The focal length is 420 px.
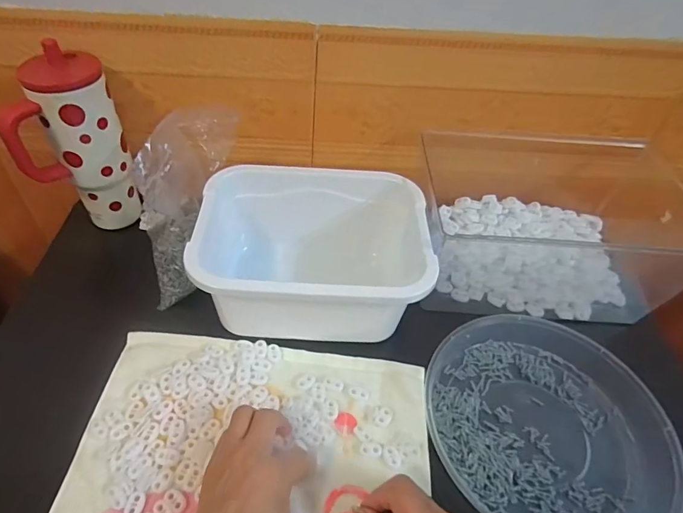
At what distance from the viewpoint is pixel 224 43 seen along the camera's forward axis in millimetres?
508

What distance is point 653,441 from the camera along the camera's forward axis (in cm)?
43.6

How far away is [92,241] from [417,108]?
0.498 m

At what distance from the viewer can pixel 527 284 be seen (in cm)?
57.0

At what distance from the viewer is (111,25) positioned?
1.594 ft

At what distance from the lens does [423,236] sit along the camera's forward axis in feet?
1.501

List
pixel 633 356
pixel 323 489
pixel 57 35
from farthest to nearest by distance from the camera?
1. pixel 633 356
2. pixel 57 35
3. pixel 323 489

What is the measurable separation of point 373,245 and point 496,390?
22.8 cm

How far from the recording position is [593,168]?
25.05 inches

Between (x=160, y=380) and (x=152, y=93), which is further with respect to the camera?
(x=152, y=93)

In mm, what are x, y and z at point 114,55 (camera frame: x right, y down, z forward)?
(-278, -245, 507)

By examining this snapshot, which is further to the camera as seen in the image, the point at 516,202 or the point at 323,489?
the point at 516,202

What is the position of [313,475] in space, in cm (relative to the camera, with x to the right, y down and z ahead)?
(-2.7, 20.5, 38.9)

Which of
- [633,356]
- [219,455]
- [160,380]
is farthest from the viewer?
[633,356]

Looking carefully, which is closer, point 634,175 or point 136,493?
point 136,493

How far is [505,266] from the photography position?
0.577 metres

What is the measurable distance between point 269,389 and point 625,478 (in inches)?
14.25

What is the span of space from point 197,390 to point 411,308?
27.0 cm

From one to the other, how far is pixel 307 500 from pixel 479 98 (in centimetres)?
49.6

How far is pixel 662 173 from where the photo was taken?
60.1cm

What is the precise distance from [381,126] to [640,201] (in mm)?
386

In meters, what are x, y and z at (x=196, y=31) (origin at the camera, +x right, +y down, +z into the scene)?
(-0.173, -0.265, 0.500)

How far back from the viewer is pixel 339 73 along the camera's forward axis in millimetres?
530
